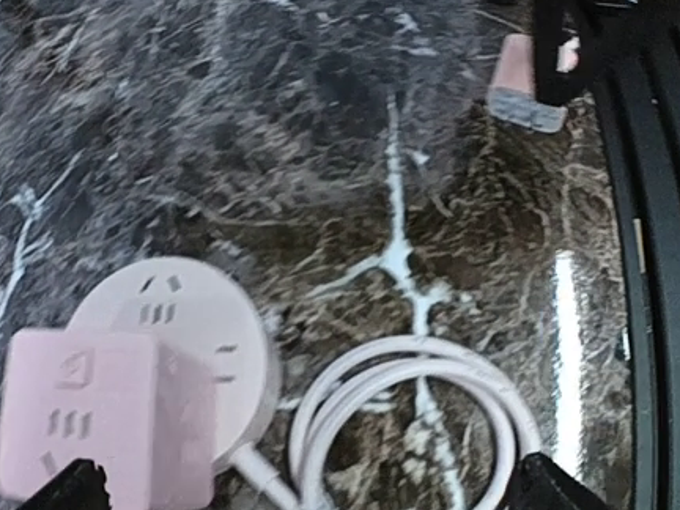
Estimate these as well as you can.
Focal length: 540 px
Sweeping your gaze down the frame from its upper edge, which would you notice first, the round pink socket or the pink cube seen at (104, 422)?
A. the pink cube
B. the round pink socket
B. the round pink socket

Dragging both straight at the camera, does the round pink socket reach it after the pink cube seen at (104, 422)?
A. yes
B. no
A. yes

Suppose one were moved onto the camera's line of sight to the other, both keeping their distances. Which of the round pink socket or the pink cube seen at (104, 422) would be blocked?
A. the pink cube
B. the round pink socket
B. the round pink socket

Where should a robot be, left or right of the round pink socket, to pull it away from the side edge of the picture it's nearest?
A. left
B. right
B. right

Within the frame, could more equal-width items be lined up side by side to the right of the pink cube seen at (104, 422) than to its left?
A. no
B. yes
B. yes

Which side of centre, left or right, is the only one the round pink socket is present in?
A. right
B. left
B. left

